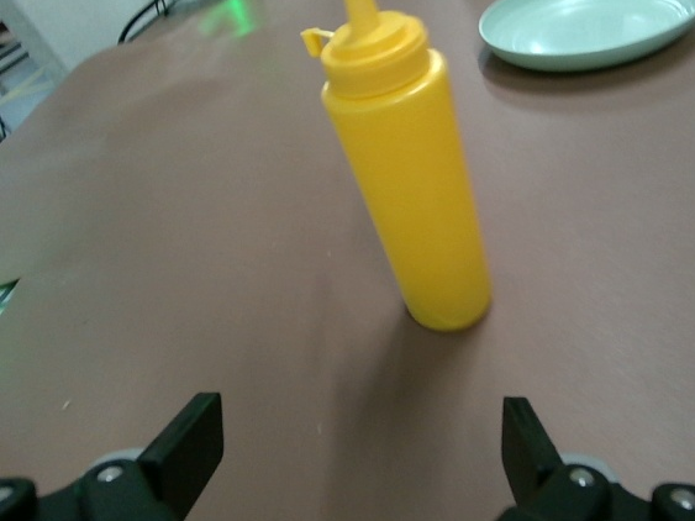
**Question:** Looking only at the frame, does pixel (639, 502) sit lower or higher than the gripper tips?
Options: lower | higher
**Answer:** lower

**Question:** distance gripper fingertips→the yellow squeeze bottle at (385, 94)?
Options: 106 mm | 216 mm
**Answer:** 106 mm

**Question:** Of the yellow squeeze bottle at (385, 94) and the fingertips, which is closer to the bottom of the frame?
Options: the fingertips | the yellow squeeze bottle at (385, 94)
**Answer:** the fingertips

